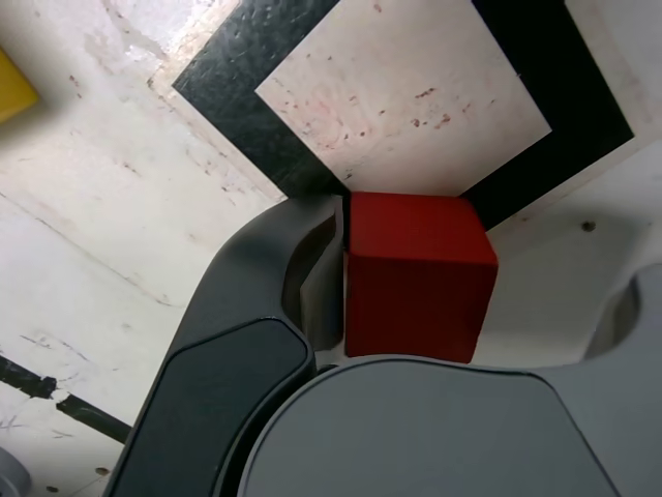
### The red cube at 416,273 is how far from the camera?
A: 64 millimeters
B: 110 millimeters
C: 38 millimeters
B: 110 millimeters

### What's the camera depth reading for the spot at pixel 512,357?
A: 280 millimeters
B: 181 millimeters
B: 181 millimeters

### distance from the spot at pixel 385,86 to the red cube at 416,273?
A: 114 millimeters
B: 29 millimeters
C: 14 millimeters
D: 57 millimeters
D: 57 millimeters

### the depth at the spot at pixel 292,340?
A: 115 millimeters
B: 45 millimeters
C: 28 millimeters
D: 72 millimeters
D: 72 millimeters

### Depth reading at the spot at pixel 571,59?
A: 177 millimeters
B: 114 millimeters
B: 114 millimeters

